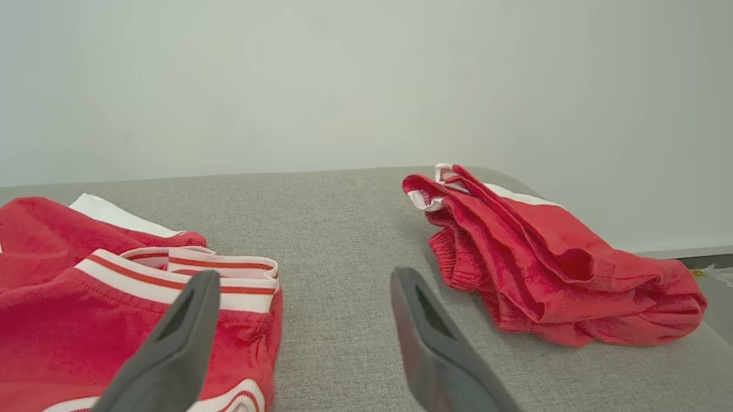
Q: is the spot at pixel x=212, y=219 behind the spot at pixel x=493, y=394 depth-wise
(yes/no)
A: yes
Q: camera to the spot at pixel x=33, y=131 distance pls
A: It's about 563 millimeters away.
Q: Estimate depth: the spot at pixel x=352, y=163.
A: 693 millimeters or so.
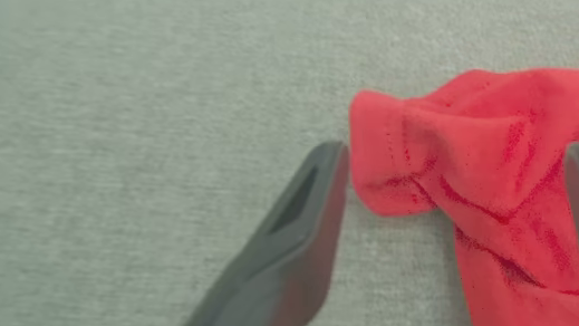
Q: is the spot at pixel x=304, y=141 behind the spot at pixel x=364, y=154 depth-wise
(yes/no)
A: yes
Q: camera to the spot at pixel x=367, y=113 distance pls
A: It's about 165 millimeters away.
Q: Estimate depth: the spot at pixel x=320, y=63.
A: 218 millimeters or so.
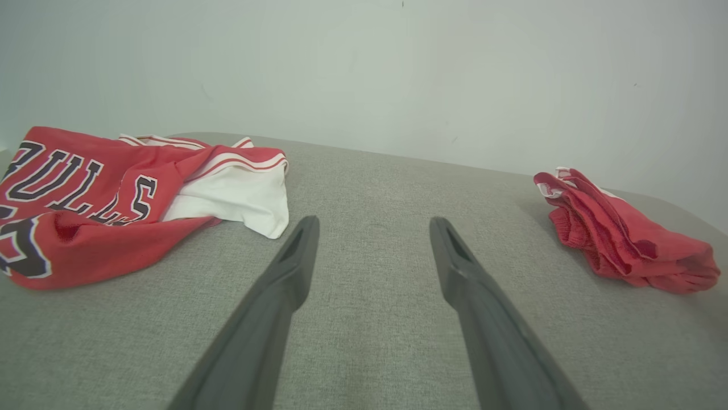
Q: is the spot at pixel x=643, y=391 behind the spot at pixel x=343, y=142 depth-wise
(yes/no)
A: no
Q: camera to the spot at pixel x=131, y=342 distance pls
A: It's about 171 millimeters away.
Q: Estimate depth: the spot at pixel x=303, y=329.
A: 193 millimeters or so.
